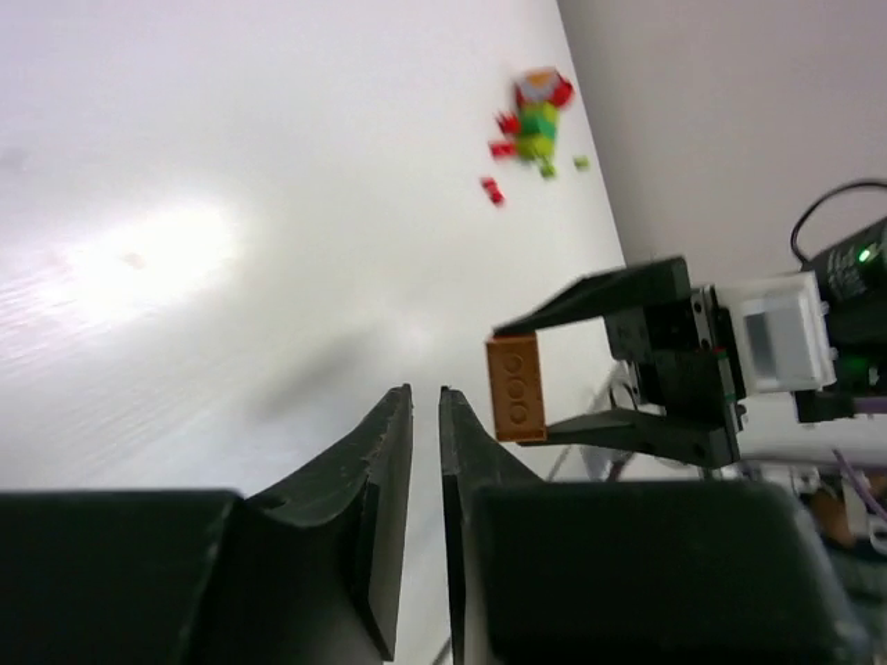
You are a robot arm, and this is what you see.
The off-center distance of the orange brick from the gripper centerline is 47 millimeters right.
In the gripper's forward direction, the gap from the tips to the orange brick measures 118 millimeters.
